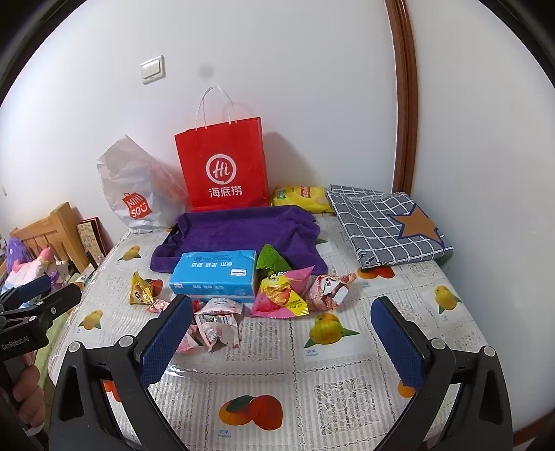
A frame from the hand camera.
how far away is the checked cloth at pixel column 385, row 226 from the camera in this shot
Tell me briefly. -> About 497 millimeters.
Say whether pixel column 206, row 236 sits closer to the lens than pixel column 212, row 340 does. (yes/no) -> no
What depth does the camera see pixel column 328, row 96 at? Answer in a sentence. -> That's 530 millimeters.
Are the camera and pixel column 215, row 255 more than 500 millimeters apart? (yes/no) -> no
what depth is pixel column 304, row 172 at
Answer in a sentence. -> It's 662 millimeters away.
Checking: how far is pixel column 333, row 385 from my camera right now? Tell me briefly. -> Maybe 224 millimeters.
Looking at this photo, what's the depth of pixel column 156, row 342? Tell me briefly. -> Somewhere near 65 millimeters.
